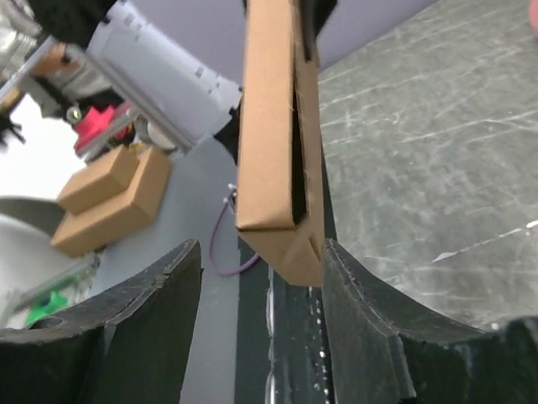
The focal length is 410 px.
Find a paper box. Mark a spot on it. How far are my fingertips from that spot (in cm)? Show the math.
Where the fingertips would meet: pixel (259, 247), depth ≈ 14.9 cm
Paper box: pixel (105, 177), depth ≈ 81.9 cm
Ahead = object depth - fingertip depth = 81.9 - 14.9 = 67.0 cm
Right of the fingertips ≈ -33.3 cm
Down from the fingertips ≈ -5.5 cm
Straight-line distance = √(ahead² + right² + down²) = √(67.0² + (-33.3)² + (-5.5)²) = 75.0 cm
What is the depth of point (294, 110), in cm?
21.9
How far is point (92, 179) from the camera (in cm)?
83.5
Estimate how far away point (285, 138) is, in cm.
20.8
